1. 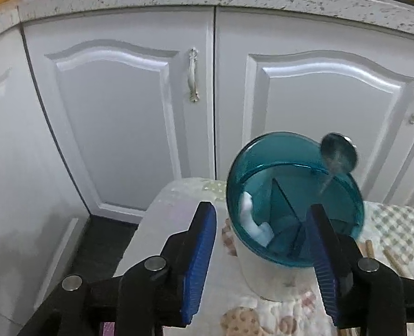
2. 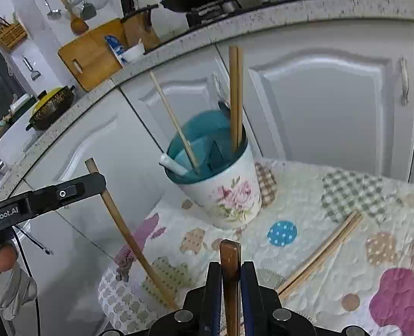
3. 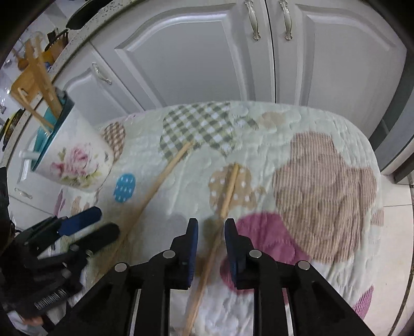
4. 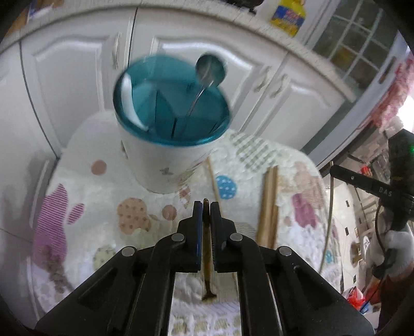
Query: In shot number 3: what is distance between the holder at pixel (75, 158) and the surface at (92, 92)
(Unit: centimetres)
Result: 46.7 centimeters
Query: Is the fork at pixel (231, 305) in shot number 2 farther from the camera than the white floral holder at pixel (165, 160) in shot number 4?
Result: no
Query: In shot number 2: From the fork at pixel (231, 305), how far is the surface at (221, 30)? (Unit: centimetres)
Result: 51.7 centimeters
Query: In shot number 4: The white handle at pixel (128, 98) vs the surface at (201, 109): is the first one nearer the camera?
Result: yes
